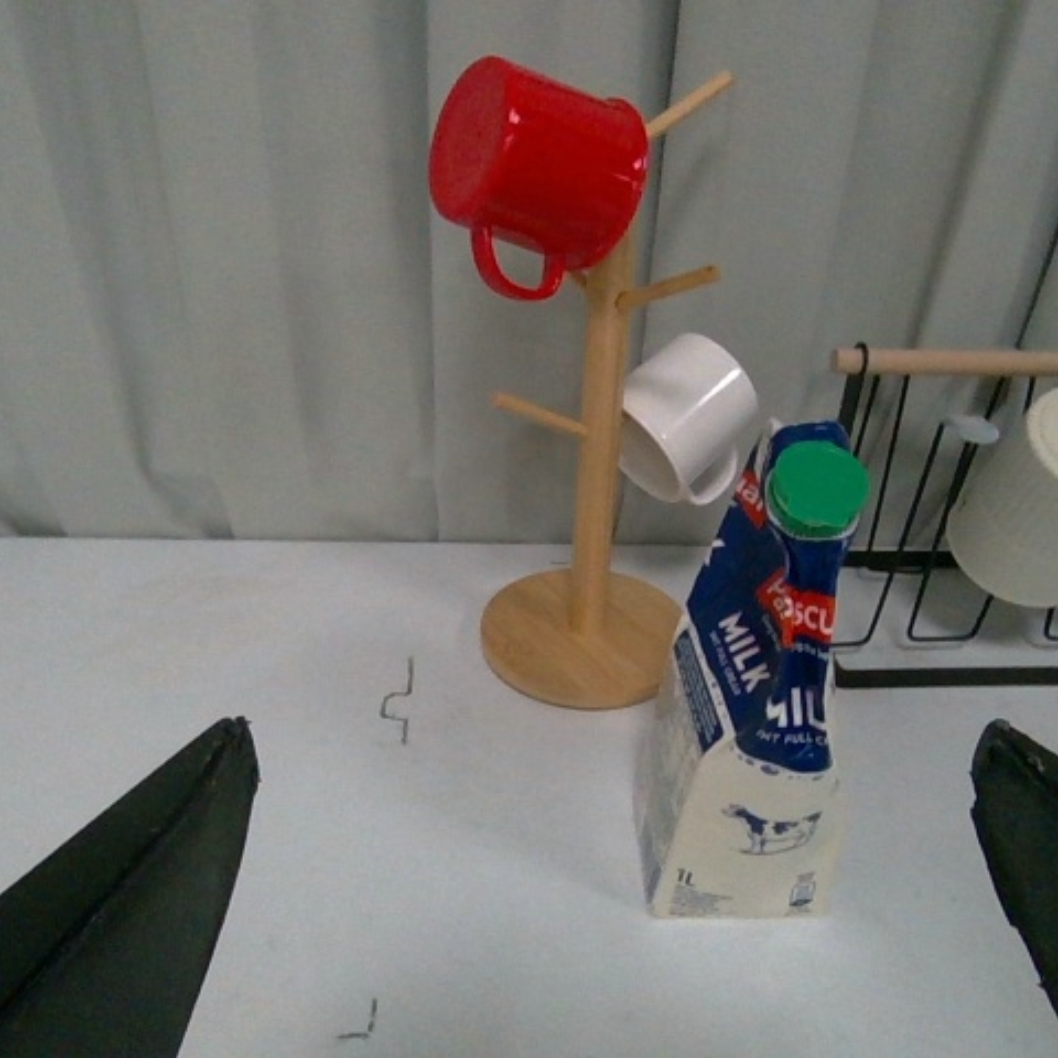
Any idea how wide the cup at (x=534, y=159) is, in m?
Best guess: 0.090 metres.
